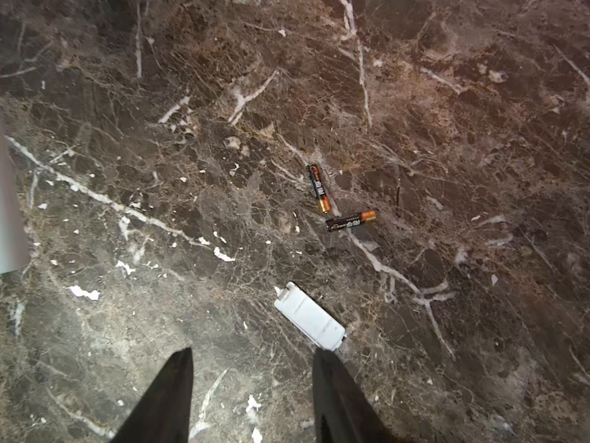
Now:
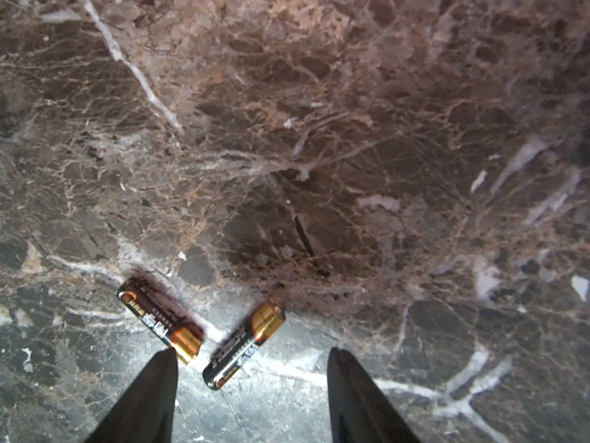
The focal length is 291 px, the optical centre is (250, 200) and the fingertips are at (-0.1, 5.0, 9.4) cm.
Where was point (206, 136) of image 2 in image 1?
[380, 134]
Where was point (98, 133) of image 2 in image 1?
[334, 103]
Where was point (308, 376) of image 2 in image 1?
[367, 253]
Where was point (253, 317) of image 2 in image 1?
[362, 212]
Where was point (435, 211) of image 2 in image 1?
[454, 219]
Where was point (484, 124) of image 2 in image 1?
[487, 199]
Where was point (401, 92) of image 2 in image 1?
[463, 169]
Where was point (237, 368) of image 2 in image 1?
[343, 227]
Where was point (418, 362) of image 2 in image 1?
[417, 273]
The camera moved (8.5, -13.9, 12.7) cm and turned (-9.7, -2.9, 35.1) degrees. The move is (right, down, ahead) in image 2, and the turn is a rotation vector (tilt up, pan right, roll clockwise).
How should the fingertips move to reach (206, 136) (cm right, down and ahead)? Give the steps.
Same point in image 1: (380, 134)
Lens distortion: small
With the camera's turn undone = (380, 134) rotated by (9.7, 2.9, -35.1) degrees = (324, 5)
Parallax in y = 5 - 136 = -131 px
Pixels from centre = 5 - 200 = -195 px
Depth = (focal length * move down - pixels from centre * move ahead) / parallax = (291 * (-13.9) - (-195) * 12.7) / (-131) = (-4044.9 - (-2476.5)) / (-131) = -1568.4 / (-131) = 12.0 cm
Right of the camera = (x - centre x) * depth / focal length = (206 - 250) * 12.0 / 291 = -1.8 cm
Down from the camera = (y - centre y) * depth / focal length = (136 - 200) * 12.0 / 291 = -2.6 cm
Offset = (right, down, depth) - fingertips = (-1.8, -2.6, 12.0) - (-0.1, 5.0, 9.4) = (-1.7, -7.6, 2.6) cm
Would closing now pinch that exact spot? no
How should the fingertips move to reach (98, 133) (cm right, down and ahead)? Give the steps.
Same point in image 1: (334, 103)
Lens distortion: small
With the camera's turn undone = (334, 103) rotated by (9.7, 2.9, -35.1) degrees = (263, 6)
Parallax in x = 263 - 98 = 165 px
Pixels from centre = 263 - 250 = 13 px
Depth = (focal length * move right - pixels from centre * move ahead) / parallax = (291 * 8.5 - 13 * 12.7) / 165 = (2473.5 - 165.1) / 165 = 2308.4 / 165 = 14.0 cm
Right of the camera ≈ -7.4 cm
Down from the camera ≈ -3.0 cm
Offset = (right, down, depth) - fingertips = (-7.4, -3.0, 14.0) - (-0.1, 5.0, 9.4) = (-7.3, -8.0, 4.6) cm
Would closing now pinch that exact spot? no
